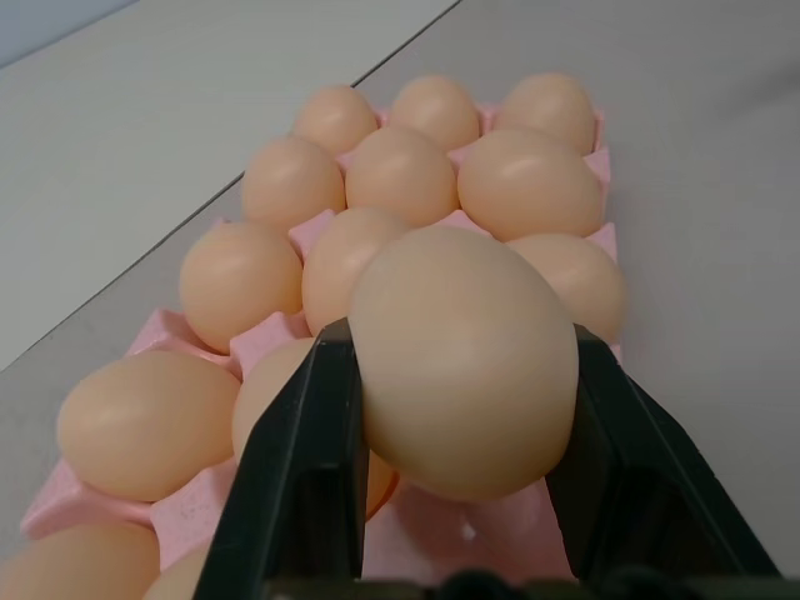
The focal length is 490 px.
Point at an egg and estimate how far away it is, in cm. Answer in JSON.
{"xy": [465, 343], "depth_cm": 6.7}
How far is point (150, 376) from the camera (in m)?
0.117
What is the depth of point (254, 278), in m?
0.134
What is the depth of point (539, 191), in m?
0.136
